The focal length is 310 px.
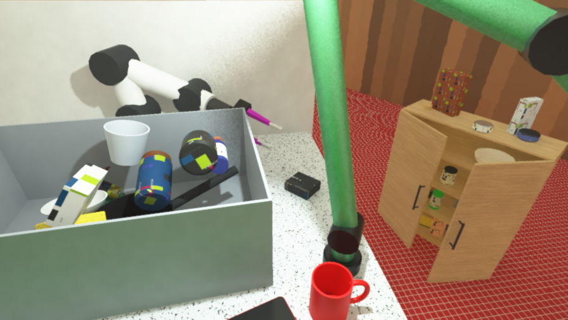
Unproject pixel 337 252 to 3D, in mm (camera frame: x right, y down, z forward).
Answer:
(105, 181, 603)

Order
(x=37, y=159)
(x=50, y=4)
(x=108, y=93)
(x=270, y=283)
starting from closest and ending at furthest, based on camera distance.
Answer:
(x=270, y=283)
(x=37, y=159)
(x=50, y=4)
(x=108, y=93)

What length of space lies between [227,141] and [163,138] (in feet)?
0.555

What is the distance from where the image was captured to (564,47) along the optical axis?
0.317 meters

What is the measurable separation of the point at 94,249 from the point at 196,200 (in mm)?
367

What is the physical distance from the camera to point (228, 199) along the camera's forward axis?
83.9 centimetres

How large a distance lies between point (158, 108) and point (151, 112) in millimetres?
37

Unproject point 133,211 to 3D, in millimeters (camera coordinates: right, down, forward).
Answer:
(-356, 121, 725)

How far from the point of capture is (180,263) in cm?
52.8

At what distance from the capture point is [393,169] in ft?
6.128

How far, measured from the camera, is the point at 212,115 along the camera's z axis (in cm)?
81.7

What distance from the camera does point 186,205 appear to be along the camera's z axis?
2.680 ft

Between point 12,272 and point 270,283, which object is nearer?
point 12,272

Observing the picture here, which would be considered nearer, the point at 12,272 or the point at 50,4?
the point at 12,272

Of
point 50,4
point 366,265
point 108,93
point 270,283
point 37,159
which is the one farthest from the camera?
point 108,93

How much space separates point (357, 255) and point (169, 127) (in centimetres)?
56.2

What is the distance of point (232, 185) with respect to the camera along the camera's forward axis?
893 millimetres

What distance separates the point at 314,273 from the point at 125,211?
0.463 meters

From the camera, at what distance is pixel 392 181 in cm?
190.5

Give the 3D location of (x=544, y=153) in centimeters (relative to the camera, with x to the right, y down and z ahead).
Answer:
(112.2, -2.6, 132.4)

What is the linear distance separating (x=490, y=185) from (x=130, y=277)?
139.3cm

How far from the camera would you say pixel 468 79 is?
154.7cm

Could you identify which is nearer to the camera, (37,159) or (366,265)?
(366,265)
